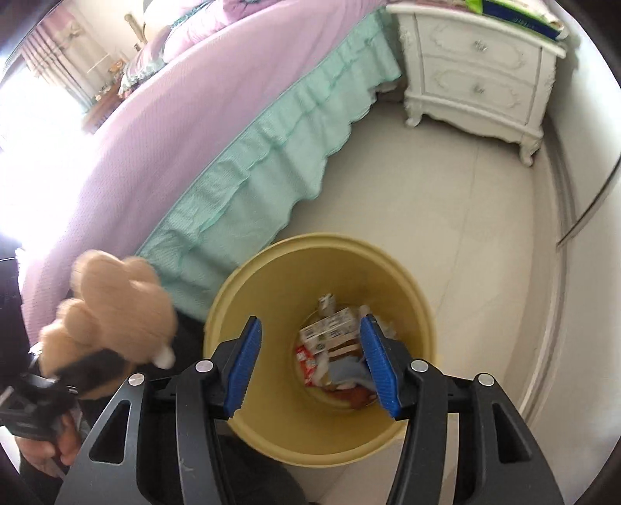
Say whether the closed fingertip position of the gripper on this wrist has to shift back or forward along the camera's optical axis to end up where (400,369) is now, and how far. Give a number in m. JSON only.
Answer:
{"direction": "back", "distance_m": 0.054}

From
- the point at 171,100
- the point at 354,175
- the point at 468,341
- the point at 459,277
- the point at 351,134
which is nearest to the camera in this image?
the point at 171,100

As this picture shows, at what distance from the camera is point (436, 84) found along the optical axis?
0.488 m

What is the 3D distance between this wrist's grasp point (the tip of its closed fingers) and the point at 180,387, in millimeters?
81

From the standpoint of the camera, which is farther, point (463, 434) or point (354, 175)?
point (354, 175)

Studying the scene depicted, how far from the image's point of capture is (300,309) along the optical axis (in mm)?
474

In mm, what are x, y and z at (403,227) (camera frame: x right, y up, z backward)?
(235, 85, -559)

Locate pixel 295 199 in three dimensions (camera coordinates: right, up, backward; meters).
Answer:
(-0.031, 0.137, -0.522)

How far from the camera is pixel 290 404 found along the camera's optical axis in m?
0.375

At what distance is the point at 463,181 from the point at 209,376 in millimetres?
725

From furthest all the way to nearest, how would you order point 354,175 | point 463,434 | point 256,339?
1. point 354,175
2. point 256,339
3. point 463,434

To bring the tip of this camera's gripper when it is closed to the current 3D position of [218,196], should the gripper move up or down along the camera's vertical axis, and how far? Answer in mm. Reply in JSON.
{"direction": "up", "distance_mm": 141}

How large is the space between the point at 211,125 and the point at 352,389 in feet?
1.716

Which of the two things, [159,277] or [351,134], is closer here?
[159,277]

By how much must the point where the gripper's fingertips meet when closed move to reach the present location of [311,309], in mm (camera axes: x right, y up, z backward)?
(3, -66, -369)

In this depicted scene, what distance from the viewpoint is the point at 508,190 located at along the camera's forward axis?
487 millimetres

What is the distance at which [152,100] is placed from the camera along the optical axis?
21.4 centimetres

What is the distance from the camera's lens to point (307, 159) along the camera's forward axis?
1.561 ft

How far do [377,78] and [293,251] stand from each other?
61.3 centimetres

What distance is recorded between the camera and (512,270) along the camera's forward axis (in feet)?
1.366

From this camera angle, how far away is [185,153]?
0.274m

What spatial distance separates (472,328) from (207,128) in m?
0.613

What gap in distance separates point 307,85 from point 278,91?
85mm

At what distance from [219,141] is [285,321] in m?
0.344

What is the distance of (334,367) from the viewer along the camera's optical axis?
442 mm

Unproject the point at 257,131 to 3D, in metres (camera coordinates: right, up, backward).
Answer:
(-0.088, 0.219, -0.357)
